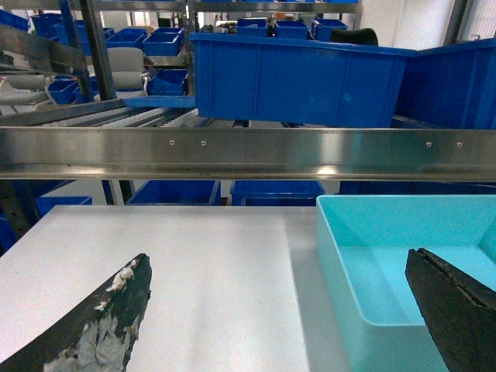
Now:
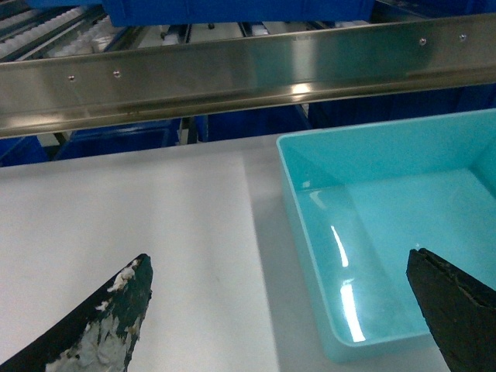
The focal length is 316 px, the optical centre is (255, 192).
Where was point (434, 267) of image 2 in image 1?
on the gripper
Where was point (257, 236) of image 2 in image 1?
[294, 275]
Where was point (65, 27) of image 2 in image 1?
[150, 118]
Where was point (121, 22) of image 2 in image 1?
[205, 114]
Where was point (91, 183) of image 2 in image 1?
[157, 224]
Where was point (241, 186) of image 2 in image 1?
[281, 239]
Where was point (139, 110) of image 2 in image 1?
[209, 171]
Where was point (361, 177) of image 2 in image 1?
[382, 241]
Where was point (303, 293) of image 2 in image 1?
[332, 321]
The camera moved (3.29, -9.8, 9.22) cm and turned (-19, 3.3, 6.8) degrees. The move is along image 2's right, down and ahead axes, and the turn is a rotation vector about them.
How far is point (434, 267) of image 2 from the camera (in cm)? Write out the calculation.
Same point in image 1: it moves with the camera, so can't triangulate
Depth ≈ 9.1 cm
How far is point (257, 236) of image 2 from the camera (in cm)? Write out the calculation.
Same point in image 1: (294, 275)
Lens distortion: small
Corrected for the turn = (294, 275) rotated by (19, -3.3, -6.8) degrees = (278, 164)
Disparity in y = 164 − 236 = -72 px
Pixels from centre = 164 − 192 = -28 px
Depth = (focal length × move down − pixels from centre × move ahead) / disparity = (316 × (-9.8) − (-28) × 9.22) / (-72) = (-3096.8 − (-258.16)) / (-72) = -2838.64 / (-72) = 39.4 cm
